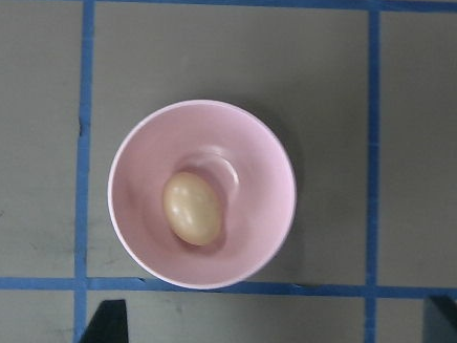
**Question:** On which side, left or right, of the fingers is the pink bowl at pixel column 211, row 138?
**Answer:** For the pink bowl at pixel column 211, row 138, it's left.

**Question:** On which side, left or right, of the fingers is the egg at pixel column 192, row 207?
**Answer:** For the egg at pixel column 192, row 207, it's left.

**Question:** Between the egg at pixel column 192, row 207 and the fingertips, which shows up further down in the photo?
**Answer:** The fingertips are further down in the photo.

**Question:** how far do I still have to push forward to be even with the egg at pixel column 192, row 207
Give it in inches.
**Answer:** 8.3 inches.

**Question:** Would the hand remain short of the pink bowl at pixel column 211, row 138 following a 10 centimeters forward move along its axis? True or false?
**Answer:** True.

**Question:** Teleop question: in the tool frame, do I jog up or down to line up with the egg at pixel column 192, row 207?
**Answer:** In the gripper frame, pointing straight at the egg at pixel column 192, row 207 requires the gripper to move down.

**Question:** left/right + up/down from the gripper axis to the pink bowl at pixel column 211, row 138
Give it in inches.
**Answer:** Move the gripper 1.2 inches to the left and 1.1 inches up.

